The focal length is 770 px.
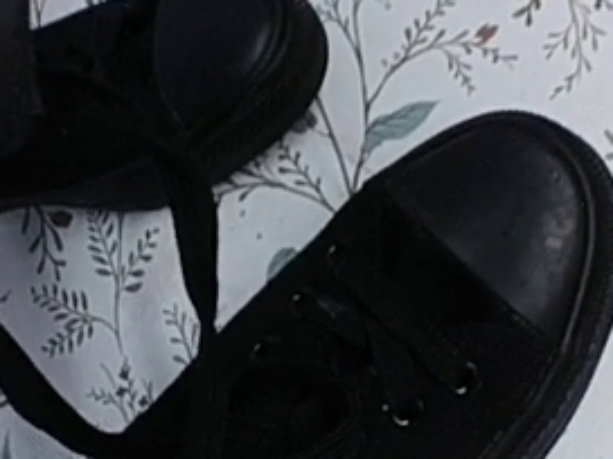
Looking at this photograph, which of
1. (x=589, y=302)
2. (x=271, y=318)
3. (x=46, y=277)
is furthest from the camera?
(x=46, y=277)

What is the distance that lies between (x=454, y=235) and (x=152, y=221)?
0.128m

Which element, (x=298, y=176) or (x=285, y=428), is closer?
(x=285, y=428)

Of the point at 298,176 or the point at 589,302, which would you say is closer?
the point at 589,302

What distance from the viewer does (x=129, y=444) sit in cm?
20.0

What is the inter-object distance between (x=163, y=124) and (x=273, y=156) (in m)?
0.045

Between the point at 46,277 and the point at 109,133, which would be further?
the point at 46,277

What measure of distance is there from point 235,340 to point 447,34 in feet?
0.448

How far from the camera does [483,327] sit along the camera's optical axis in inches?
7.34

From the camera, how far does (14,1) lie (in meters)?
0.116

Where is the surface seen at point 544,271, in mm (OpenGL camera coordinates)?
(59, -11, -184)

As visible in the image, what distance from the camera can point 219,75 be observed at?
0.243 m

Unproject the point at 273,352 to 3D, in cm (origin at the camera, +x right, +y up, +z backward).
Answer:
(-0.9, -3.2, -19.8)

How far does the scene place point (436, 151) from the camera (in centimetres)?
20.9

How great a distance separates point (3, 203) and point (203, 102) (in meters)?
0.094

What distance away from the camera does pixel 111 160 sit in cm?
25.5

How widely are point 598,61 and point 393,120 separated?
0.074 m

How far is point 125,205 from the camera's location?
0.277 metres

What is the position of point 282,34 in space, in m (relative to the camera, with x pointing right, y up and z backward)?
(-0.008, 0.063, -0.243)

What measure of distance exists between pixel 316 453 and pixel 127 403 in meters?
0.095

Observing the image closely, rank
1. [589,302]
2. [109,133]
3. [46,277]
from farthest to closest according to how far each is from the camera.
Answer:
[46,277] > [109,133] > [589,302]

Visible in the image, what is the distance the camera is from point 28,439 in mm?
265

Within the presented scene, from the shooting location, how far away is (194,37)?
24.9 cm
